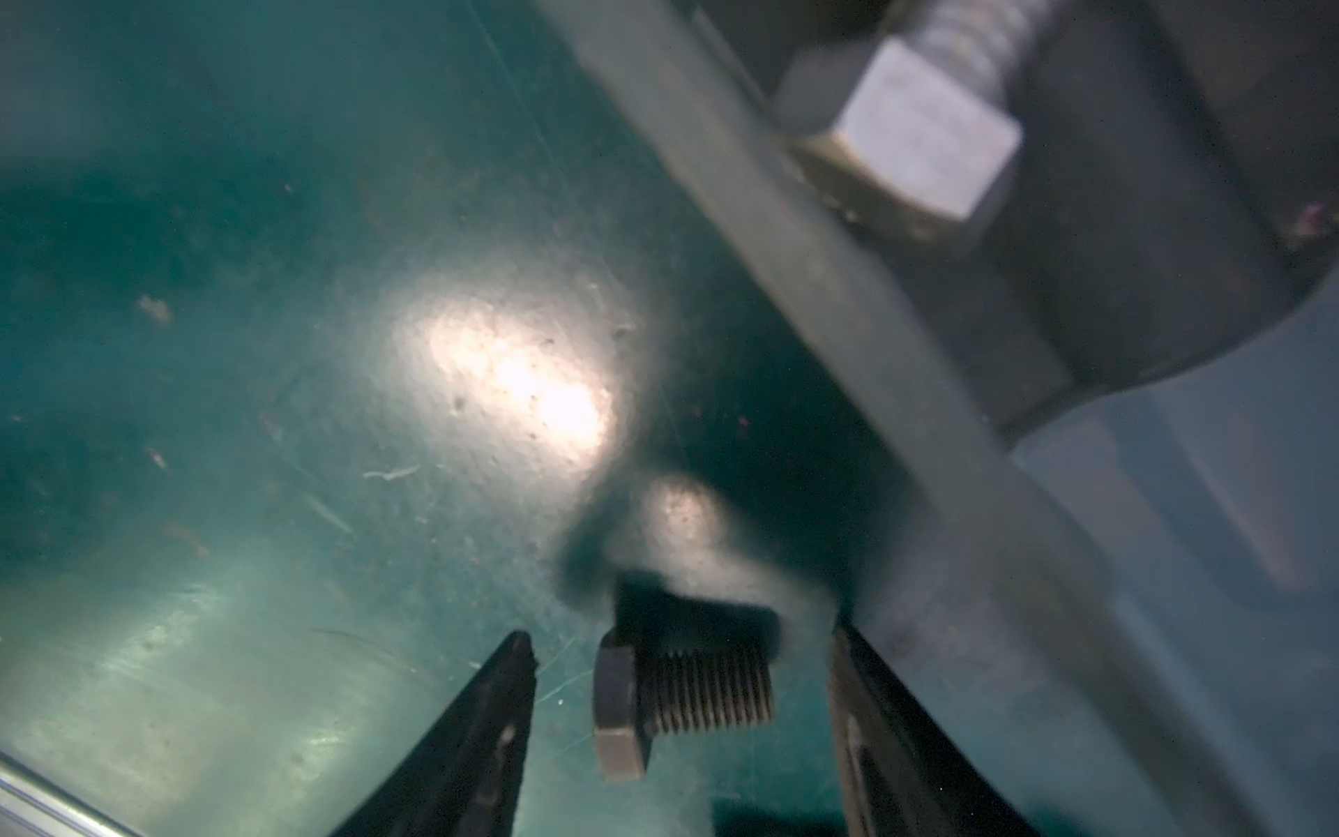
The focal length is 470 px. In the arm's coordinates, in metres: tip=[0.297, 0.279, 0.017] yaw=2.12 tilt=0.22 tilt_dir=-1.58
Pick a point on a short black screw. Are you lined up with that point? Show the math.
Short black screw: pixel (681, 697)
Spot straight below the gripper: (669, 671)
Offset right in the picture ≈ 0.004 m
Offset up in the picture ≈ 0.000 m
Picture right, in the arm's axes = (cos(yaw), sin(yaw)) = (cos(2.12), sin(2.12)) = (-0.522, 0.853)
Picture up, in the arm's axes = (-sin(yaw), cos(yaw)) = (-0.853, -0.522)
Move = offset right * picture right + offset up * picture up = 0.004 * (-0.522, 0.853) + 0.000 * (-0.853, -0.522) = (-0.002, 0.003) m
Target = tip + move = (0.297, 0.279) + (-0.002, 0.003) = (0.295, 0.282) m
Distance to move = sqrt((-0.002)^2 + 0.003^2) = 0.004 m
Lined up (within 0.02 m)? 0.004 < 0.02, so yes
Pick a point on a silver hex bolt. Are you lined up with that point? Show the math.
Silver hex bolt: pixel (906, 144)
Spot straight below the gripper: (669, 671)
Offset right in the picture ≈ 0.025 m
Offset up in the picture ≈ 0.085 m
Picture right, in the arm's axes = (cos(yaw), sin(yaw)) = (cos(2.12), sin(2.12)) = (-0.522, 0.853)
Picture up, in the arm's axes = (-sin(yaw), cos(yaw)) = (-0.853, -0.522)
Move = offset right * picture right + offset up * picture up = 0.025 * (-0.522, 0.853) + 0.085 * (-0.853, -0.522) = (-0.086, -0.023) m
Target = tip + move = (0.297, 0.279) + (-0.086, -0.023) = (0.211, 0.256) m
Distance to move = sqrt((-0.086)^2 + (-0.023)^2) = 0.089 m
Lined up (within 0.02 m)? 0.089 >= 0.02, so no
